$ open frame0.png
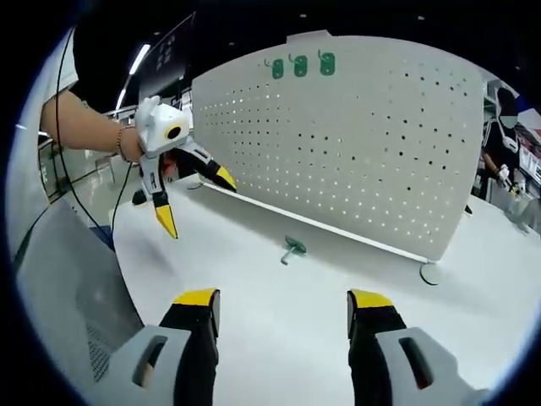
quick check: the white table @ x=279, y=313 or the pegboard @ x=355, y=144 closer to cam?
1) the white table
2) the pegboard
1
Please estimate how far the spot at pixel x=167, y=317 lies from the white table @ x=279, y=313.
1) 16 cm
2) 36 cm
1
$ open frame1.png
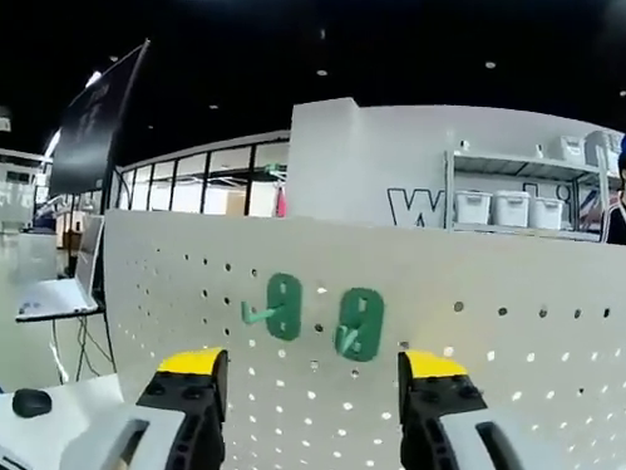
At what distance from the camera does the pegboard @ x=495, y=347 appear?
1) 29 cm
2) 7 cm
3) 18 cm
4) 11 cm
4
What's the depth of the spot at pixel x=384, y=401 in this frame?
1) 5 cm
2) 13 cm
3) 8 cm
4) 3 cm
2
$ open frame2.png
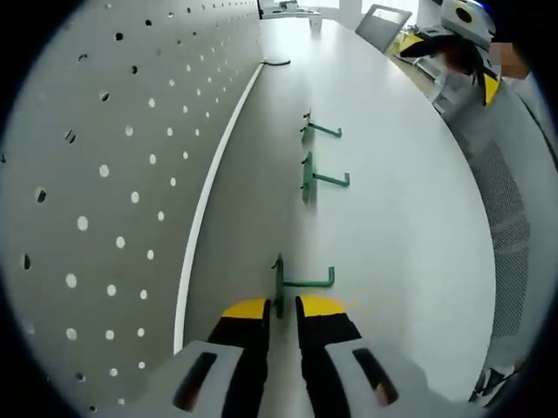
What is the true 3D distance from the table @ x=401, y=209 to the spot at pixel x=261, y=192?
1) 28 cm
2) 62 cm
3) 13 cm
3
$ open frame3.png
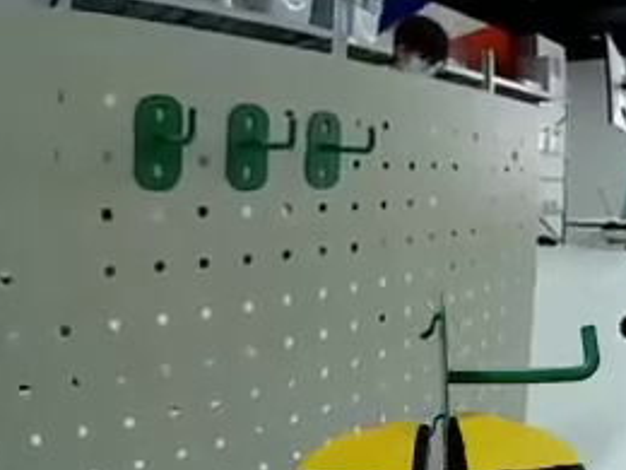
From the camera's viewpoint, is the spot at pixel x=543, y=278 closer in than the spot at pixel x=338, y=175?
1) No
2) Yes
1
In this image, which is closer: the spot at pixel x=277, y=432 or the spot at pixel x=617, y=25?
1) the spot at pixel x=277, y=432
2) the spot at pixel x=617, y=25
1
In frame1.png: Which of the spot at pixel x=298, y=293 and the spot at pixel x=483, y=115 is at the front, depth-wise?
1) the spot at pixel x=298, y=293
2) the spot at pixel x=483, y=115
1
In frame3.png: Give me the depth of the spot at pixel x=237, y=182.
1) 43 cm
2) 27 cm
2
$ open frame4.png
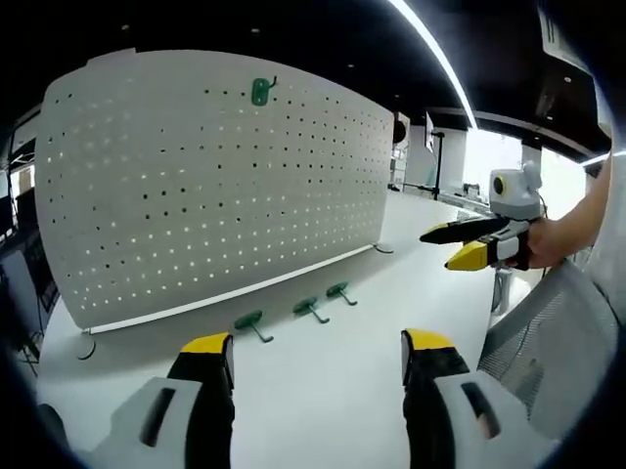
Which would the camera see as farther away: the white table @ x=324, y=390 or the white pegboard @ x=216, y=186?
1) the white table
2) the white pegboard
2
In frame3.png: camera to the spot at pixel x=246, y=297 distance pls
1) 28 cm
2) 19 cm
1
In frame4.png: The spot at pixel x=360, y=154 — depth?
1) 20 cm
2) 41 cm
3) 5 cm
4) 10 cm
2
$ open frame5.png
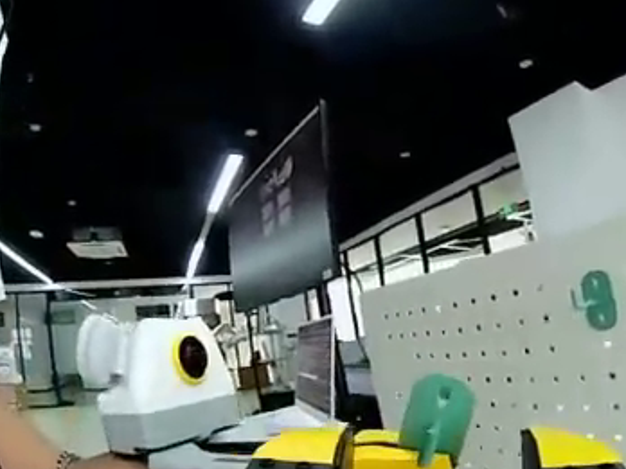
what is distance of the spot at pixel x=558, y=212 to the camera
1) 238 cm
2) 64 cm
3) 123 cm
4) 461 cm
1
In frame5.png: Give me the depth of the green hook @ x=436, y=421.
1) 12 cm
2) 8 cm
1
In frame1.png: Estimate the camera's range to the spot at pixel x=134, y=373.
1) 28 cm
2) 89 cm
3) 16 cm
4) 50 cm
1
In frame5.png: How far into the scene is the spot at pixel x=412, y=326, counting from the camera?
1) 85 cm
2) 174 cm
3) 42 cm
3
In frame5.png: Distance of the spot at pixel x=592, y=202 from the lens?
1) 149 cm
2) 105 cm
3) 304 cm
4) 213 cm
4
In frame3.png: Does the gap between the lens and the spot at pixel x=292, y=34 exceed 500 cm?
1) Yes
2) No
2
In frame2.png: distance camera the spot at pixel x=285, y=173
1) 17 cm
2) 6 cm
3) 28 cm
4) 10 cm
1
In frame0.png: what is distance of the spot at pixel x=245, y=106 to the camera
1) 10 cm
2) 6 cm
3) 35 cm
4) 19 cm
3
